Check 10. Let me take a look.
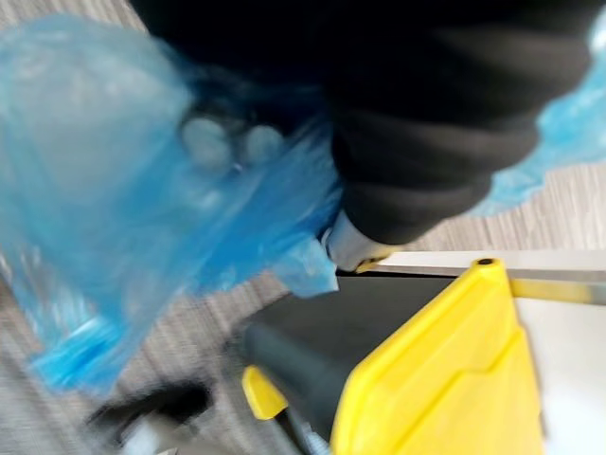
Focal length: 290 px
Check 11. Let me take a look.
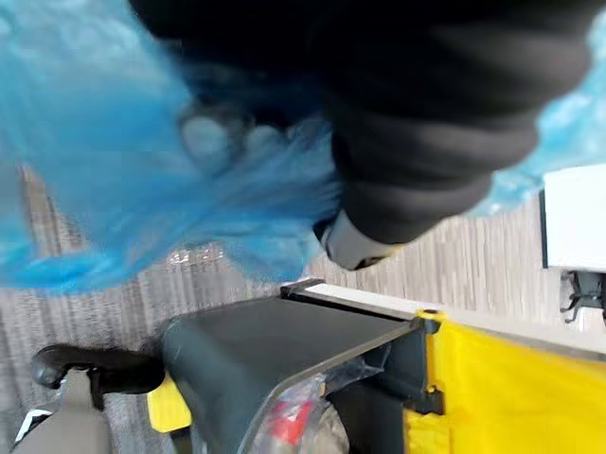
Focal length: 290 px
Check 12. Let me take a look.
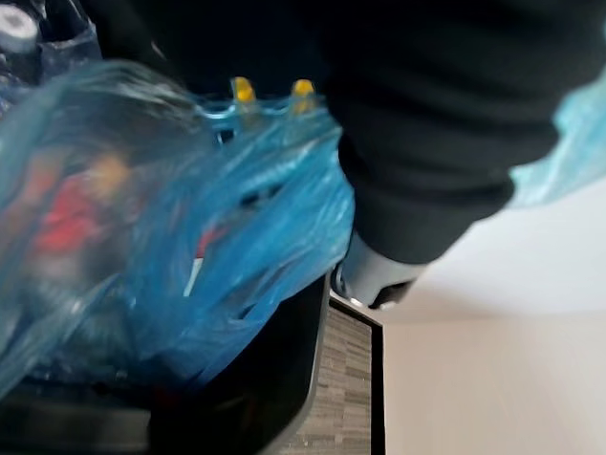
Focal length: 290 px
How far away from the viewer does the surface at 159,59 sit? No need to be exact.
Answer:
18 cm
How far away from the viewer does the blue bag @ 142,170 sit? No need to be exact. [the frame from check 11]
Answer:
8 cm
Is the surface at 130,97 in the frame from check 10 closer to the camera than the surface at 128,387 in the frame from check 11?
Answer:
yes
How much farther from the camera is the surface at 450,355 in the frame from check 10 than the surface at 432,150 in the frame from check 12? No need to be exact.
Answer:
21 cm
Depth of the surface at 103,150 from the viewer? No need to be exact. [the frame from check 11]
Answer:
7 cm
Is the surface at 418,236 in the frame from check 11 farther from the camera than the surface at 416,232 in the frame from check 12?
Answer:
no
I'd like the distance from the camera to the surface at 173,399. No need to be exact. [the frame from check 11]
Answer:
53 cm
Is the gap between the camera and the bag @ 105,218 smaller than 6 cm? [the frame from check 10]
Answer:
no
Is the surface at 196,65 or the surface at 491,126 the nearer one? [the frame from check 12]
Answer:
the surface at 491,126
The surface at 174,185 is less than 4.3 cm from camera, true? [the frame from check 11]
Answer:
no
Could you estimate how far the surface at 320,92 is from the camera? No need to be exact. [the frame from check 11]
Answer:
6 cm
